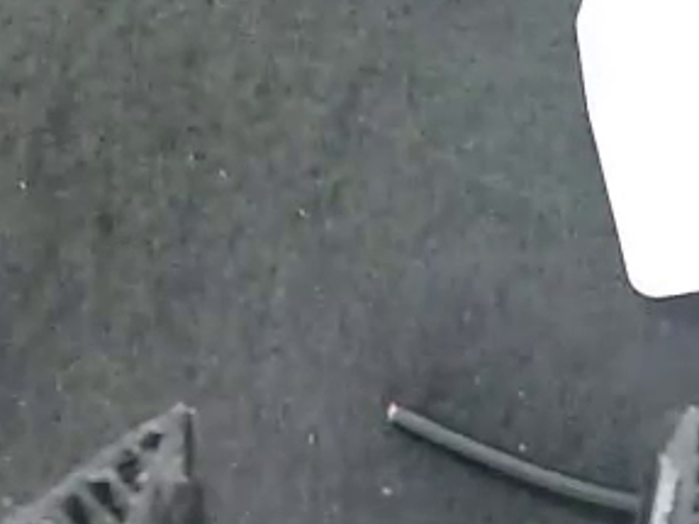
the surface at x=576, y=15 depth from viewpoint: 18 centimetres
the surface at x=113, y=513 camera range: 11 centimetres
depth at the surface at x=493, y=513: 16 centimetres
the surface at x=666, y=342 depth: 16 centimetres
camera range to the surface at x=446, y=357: 17 centimetres
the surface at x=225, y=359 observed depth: 17 centimetres
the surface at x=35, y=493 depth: 16 centimetres
